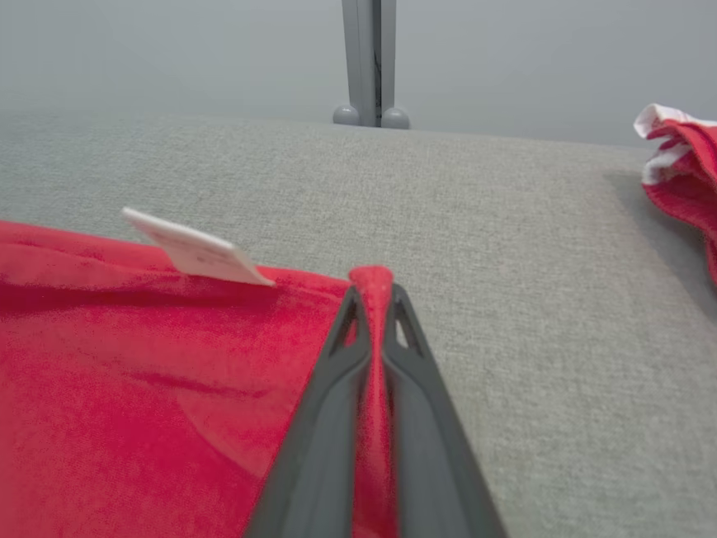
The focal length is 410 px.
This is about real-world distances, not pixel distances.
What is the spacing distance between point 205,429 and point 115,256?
3.21 inches

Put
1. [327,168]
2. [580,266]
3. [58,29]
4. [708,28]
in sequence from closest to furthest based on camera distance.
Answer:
[580,266], [327,168], [708,28], [58,29]

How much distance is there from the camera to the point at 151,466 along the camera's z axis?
123 mm

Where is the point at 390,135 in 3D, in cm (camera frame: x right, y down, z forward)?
(2.3, -9.6, 28.8)

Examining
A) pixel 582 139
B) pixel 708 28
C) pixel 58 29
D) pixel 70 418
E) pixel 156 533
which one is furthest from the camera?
pixel 58 29

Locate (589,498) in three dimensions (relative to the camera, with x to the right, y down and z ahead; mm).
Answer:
(68, 68, 113)

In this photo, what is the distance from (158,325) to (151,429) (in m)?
0.038

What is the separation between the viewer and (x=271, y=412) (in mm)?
129

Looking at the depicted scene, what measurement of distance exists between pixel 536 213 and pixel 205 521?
0.644ft

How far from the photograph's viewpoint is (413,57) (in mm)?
518

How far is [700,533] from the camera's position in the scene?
0.105m

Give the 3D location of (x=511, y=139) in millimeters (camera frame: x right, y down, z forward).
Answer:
(112, -95, 289)

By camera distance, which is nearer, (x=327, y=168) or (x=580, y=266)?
(x=580, y=266)

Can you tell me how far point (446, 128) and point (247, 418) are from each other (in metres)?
0.531

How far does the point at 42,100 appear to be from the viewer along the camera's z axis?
689 mm

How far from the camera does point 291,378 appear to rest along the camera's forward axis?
133 millimetres

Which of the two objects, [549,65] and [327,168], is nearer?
[327,168]

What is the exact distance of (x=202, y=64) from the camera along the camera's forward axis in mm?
586

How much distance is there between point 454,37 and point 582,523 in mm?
525

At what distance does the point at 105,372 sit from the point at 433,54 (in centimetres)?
51.2

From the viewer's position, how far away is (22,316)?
0.162 m

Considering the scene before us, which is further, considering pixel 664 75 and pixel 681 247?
pixel 664 75

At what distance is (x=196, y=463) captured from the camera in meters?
0.123
